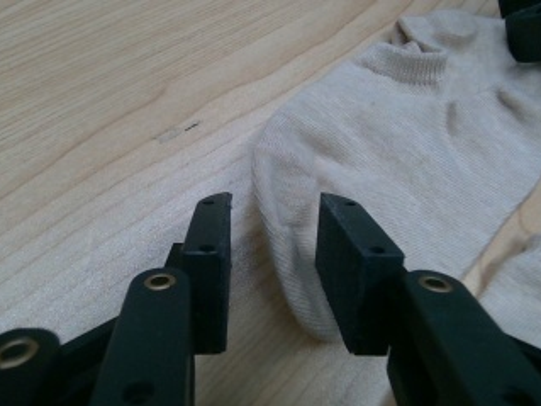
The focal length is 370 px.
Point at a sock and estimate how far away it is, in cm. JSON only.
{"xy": [423, 133], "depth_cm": 14.2}
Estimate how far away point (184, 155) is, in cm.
13.1
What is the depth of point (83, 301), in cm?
10.3
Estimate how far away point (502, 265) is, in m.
0.12
